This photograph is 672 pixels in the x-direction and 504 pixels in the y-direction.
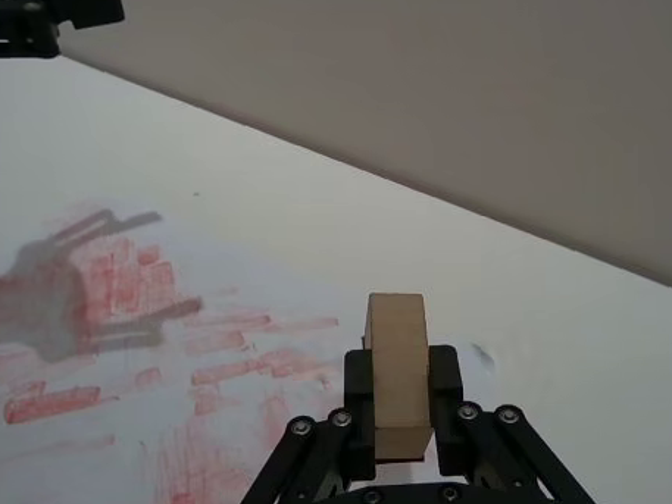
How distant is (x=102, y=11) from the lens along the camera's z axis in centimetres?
20.9

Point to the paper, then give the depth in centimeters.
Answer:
(109,350), 32.7 centimeters

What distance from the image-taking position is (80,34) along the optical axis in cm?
56.1

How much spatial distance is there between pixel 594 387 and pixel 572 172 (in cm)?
14.5

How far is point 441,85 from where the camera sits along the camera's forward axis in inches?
15.71

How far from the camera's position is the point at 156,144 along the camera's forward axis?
0.474 m

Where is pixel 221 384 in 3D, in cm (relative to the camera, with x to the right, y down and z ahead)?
(-5.9, 6.9, 31.4)

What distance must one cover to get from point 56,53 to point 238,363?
18.0cm

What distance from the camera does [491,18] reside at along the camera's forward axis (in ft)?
1.144

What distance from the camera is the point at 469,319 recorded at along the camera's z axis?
0.352 metres

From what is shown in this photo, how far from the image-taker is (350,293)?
14.33 inches

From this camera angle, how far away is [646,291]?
1.193 ft

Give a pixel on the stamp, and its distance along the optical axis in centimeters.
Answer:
(397, 372), 16.4 centimeters

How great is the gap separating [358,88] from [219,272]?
0.579ft

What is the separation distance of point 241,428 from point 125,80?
394mm

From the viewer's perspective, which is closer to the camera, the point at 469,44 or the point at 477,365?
the point at 477,365

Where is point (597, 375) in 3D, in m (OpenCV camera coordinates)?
(0.150, 0.071, 0.324)

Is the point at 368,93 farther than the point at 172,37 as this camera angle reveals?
No

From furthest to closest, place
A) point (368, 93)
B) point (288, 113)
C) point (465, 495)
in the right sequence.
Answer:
point (288, 113)
point (368, 93)
point (465, 495)
